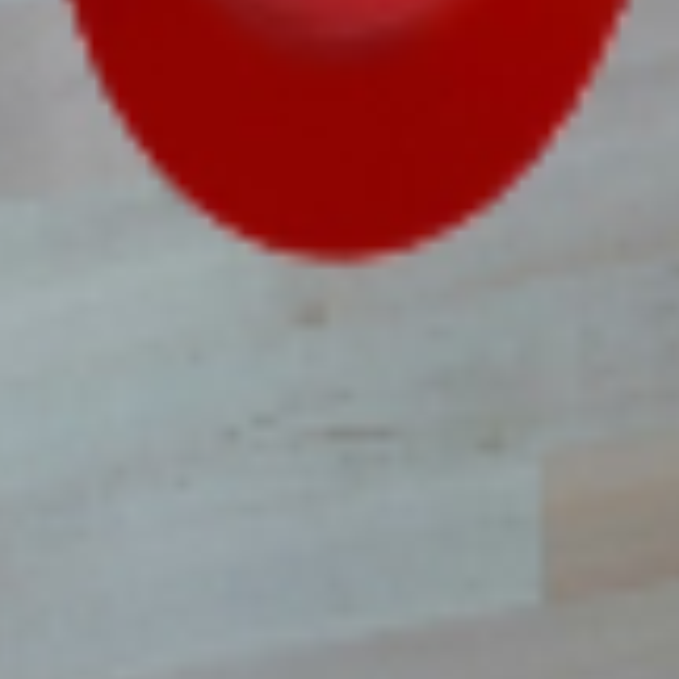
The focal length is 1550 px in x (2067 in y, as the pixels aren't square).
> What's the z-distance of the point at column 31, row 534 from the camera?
393 mm
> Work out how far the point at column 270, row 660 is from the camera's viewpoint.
411 mm
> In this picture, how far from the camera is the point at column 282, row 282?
373 mm
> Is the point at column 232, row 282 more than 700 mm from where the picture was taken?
no
